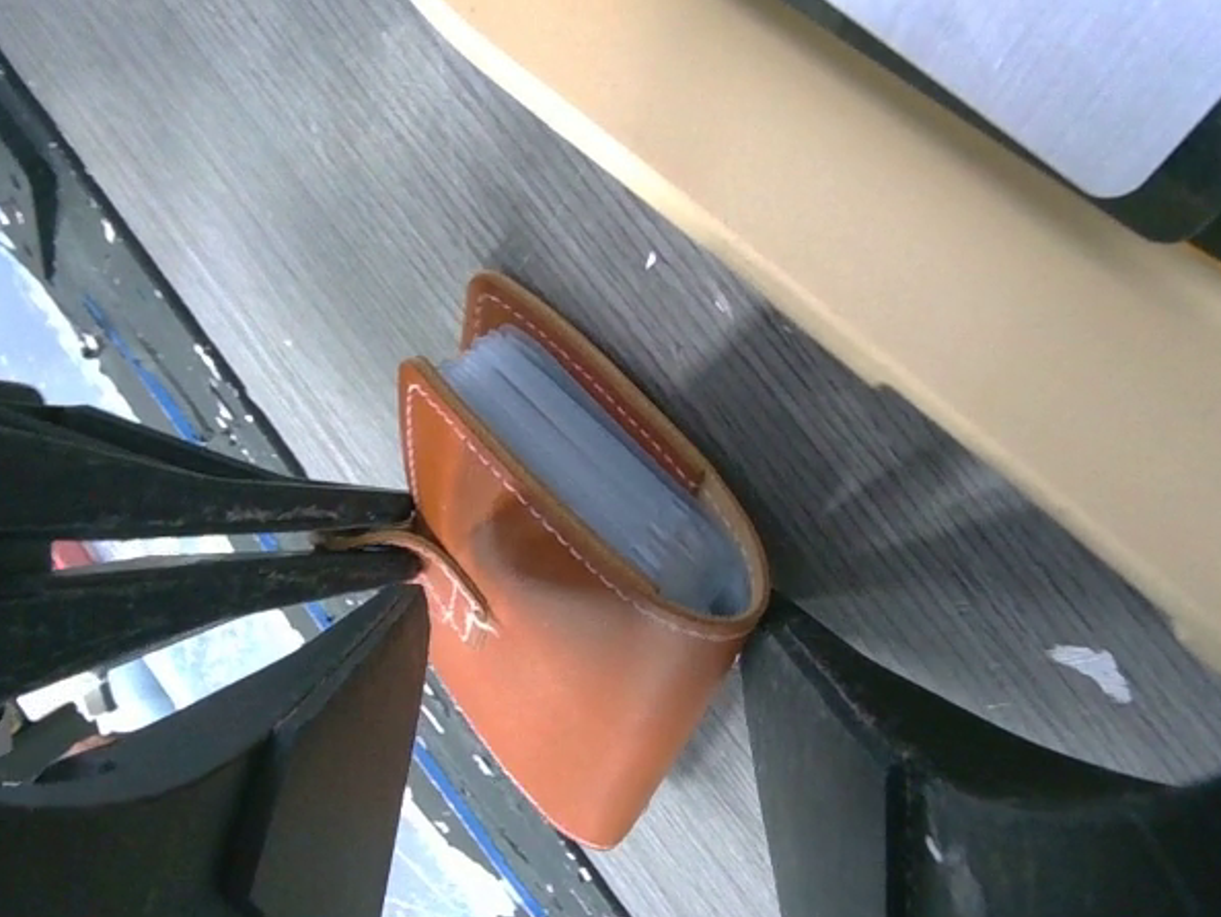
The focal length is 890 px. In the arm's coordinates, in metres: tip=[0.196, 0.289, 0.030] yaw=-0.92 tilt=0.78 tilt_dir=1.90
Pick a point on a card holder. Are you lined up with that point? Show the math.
Card holder: pixel (597, 601)
Going straight down, the gripper lands at: (577, 606)
Offset right in the image ~ 0.011 m
Offset up in the image ~ 0.013 m
Image right, in the arm's axes = (cos(yaw), sin(yaw)) = (cos(-0.92), sin(-0.92)) = (0.606, -0.796)
Image up, in the arm's axes = (-sin(yaw), cos(yaw)) = (0.796, 0.606)
Move = offset right * image right + offset up * image up = 0.011 * (0.606, -0.796) + 0.013 * (0.796, 0.606) = (0.017, -0.001) m
Target = tip + move = (0.196, 0.289) + (0.017, -0.001) = (0.213, 0.288) m
Distance to move = sqrt(0.017**2 + (-0.001)**2) = 0.017 m
Lined up (within 0.02 m)? 0.017 < 0.02, so yes
